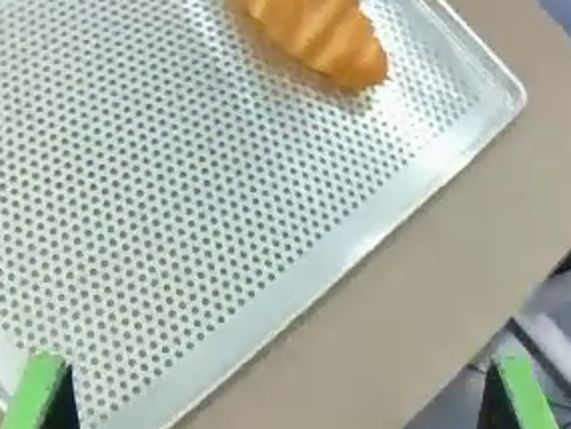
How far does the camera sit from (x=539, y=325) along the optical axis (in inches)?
54.65

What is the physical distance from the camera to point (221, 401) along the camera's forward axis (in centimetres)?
41.6

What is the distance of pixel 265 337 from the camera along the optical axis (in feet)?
1.375

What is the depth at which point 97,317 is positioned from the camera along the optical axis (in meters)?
0.413

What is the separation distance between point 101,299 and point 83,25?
0.185 metres

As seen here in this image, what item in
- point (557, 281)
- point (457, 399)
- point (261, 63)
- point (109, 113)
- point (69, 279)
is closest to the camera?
point (69, 279)

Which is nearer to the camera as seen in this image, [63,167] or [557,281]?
[63,167]

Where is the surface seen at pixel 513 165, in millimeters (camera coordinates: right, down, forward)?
(163, -34, 497)

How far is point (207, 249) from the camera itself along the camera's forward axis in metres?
0.437

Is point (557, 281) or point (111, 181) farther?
point (557, 281)

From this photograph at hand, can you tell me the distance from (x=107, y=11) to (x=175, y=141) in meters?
0.106

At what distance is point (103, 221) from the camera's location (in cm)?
43.0

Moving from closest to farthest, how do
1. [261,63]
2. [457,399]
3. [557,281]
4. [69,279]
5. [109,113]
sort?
1. [69,279]
2. [109,113]
3. [261,63]
4. [557,281]
5. [457,399]

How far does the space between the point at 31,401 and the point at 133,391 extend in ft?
0.992

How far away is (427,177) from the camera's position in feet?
1.571

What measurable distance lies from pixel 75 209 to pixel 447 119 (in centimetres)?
25.9

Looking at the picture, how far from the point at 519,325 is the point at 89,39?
116.1cm

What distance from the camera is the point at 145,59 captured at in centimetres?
46.4

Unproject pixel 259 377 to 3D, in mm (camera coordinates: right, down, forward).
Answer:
(-15, 98, 425)

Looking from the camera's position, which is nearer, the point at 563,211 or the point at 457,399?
the point at 563,211

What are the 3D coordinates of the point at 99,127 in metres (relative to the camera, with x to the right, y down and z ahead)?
(-0.118, -0.054, 0.445)

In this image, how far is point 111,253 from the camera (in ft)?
1.395

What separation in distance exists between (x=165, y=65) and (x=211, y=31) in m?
0.042
